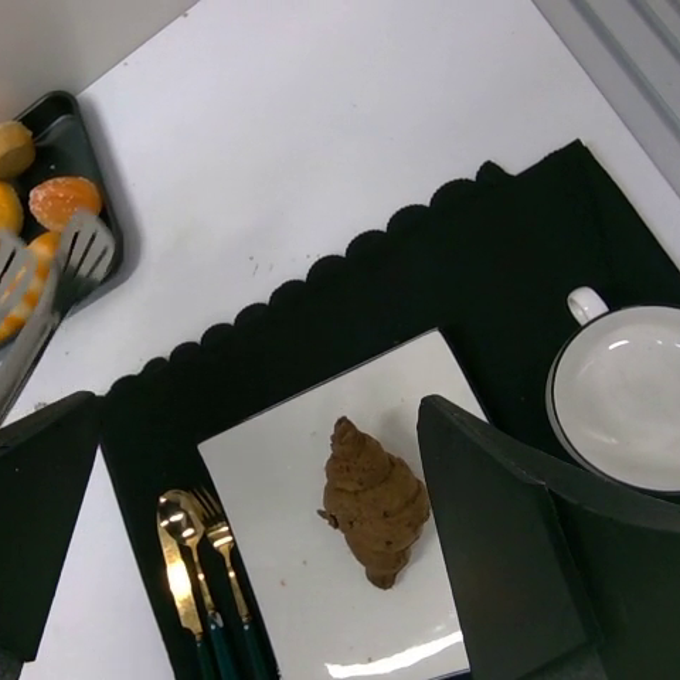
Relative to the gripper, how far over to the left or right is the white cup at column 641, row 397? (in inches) 9.1 in right, roughly.
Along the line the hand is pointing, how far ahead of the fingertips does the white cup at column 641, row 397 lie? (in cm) The white cup at column 641, row 397: 11.3 cm.
